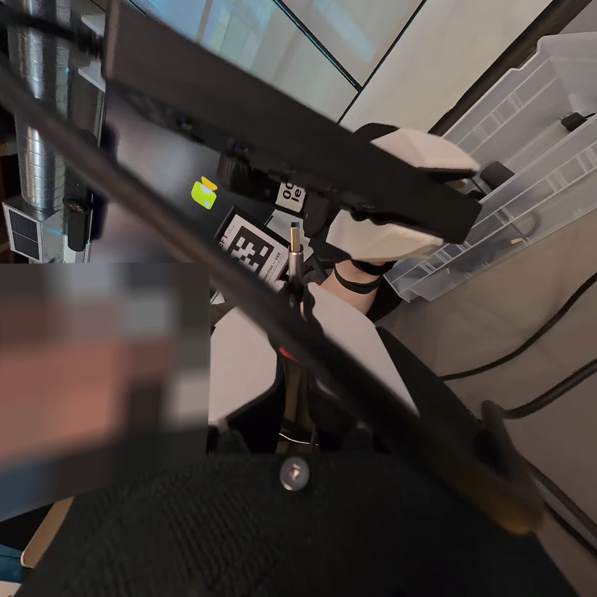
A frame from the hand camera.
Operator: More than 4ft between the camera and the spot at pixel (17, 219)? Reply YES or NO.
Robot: YES.
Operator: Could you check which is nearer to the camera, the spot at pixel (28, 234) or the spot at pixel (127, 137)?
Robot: spot at pixel (127, 137)
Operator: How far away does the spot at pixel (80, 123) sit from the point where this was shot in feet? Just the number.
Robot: 8
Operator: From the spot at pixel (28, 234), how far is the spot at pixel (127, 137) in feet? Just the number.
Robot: 8
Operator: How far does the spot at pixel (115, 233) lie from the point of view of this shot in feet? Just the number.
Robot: 6
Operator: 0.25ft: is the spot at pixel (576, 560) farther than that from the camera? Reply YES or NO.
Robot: YES.
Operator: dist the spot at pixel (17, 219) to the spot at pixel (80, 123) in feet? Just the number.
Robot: 4
